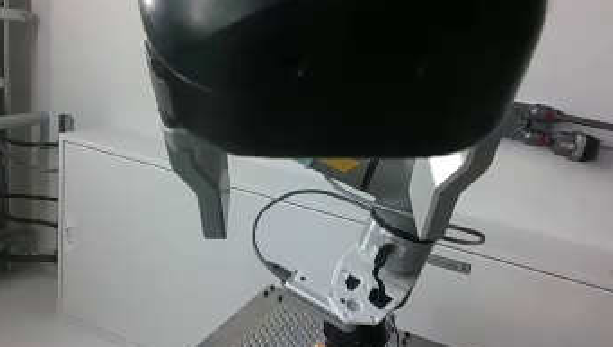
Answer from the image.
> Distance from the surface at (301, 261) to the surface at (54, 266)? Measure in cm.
139.3 centimetres
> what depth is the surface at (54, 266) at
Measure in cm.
238.3 centimetres
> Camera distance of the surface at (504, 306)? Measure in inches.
53.8 inches
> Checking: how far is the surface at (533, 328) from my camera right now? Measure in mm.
1349 millimetres
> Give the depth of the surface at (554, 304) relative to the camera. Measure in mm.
1324 millimetres
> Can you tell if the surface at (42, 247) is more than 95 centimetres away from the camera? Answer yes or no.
yes
